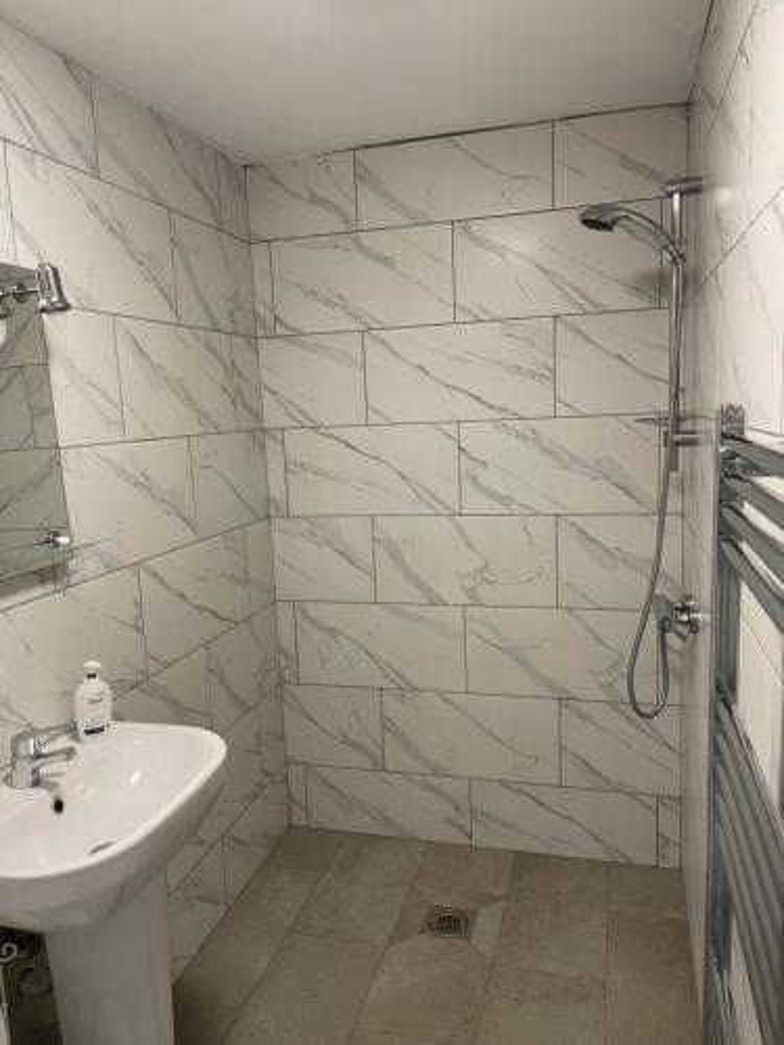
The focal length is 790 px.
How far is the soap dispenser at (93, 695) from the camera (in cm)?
178.0
